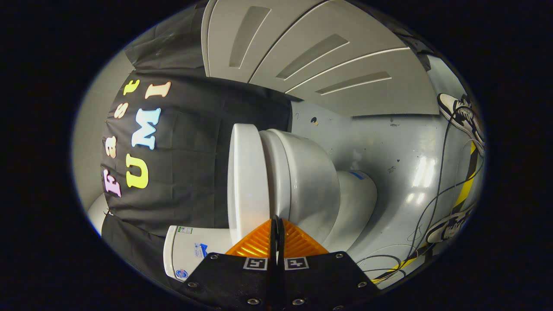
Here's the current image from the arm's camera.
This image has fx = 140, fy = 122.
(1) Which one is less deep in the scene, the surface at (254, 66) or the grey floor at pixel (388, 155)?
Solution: It looks like the surface at (254, 66) is nearer.
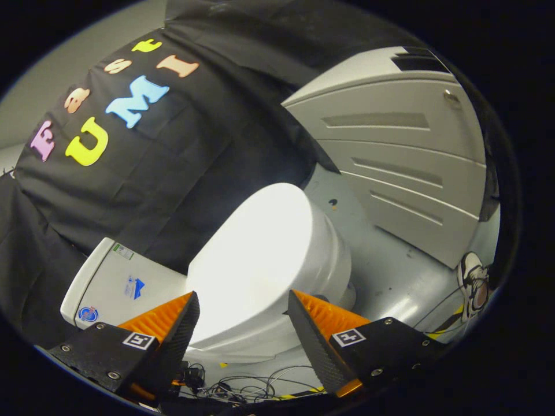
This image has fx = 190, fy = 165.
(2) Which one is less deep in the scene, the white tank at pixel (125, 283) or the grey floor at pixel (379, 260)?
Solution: It looks like the white tank is nearer.
